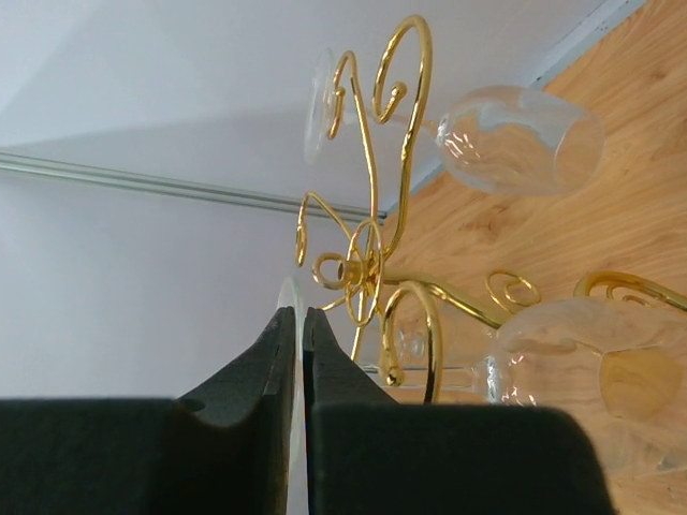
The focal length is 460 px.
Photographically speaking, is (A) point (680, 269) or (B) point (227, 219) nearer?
(A) point (680, 269)

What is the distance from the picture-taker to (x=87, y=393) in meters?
0.893

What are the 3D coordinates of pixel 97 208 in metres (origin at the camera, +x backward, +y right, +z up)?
(-0.985, -0.542, 0.107)

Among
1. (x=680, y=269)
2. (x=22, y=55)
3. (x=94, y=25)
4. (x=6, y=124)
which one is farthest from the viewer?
(x=6, y=124)

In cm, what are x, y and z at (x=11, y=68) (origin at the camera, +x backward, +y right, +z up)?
(-67.3, -50.9, 29.0)

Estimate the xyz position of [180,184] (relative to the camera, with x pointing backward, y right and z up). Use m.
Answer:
(-1.032, -0.371, 0.167)

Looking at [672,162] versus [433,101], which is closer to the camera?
[672,162]

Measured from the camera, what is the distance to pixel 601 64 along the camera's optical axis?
52.7cm

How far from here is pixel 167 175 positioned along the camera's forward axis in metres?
1.007

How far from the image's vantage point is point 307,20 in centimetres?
56.8

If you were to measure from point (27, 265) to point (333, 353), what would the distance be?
1.042 metres

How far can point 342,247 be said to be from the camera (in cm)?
113.8

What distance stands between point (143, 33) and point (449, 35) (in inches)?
15.79

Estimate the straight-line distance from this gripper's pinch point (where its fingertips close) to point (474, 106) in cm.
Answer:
19.6

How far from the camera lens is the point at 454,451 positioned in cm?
3.2

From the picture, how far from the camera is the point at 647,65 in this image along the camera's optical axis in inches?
18.53

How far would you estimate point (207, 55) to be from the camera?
24.94 inches

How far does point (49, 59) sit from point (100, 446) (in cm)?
80.9

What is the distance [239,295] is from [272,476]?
996 millimetres

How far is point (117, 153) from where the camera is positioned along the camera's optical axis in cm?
92.3

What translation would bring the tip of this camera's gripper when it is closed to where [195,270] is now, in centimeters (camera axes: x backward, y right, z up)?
(-86.8, -31.7, -1.1)

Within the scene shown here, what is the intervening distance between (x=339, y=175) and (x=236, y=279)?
0.330 meters

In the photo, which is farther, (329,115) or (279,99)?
(279,99)

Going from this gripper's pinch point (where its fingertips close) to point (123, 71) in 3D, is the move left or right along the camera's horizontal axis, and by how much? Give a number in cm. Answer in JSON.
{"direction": "left", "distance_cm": 31.8}

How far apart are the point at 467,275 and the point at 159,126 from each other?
23.44 inches

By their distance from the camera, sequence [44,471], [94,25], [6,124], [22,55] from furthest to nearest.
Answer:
[6,124] > [22,55] > [94,25] > [44,471]

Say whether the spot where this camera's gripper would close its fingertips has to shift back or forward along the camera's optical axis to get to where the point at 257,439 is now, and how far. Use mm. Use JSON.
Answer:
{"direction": "back", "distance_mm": 98}
